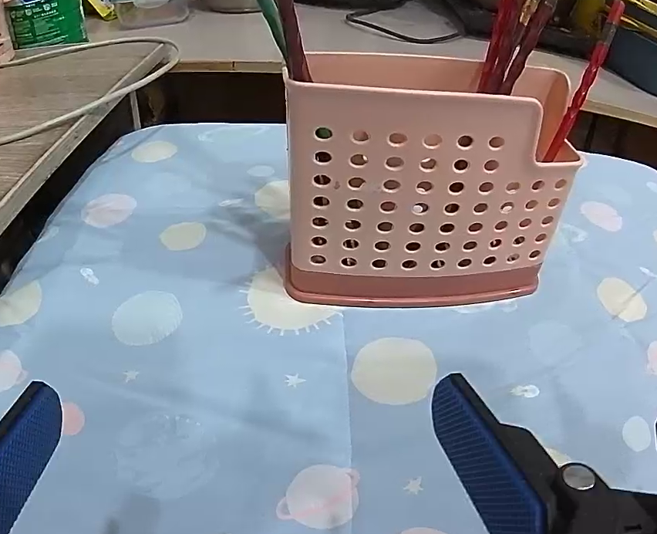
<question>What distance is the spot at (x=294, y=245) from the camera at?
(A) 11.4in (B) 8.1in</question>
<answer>A</answer>
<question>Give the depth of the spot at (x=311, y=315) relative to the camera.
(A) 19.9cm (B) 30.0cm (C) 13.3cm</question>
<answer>B</answer>
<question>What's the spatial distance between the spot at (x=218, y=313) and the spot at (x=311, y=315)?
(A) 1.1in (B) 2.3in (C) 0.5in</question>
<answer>B</answer>
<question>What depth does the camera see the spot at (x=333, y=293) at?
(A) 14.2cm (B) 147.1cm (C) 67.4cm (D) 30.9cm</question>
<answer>D</answer>
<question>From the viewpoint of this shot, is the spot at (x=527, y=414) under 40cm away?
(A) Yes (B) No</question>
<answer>A</answer>
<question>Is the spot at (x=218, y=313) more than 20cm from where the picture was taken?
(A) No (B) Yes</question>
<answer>B</answer>
